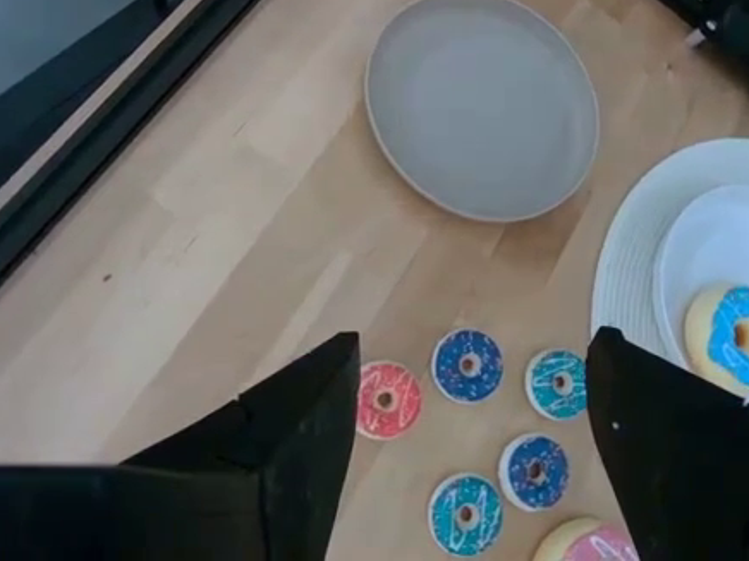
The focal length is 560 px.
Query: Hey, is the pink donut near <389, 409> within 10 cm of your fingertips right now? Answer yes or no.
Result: No
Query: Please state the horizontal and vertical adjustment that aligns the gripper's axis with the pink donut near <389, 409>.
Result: 3.4 cm left, 15.4 cm down
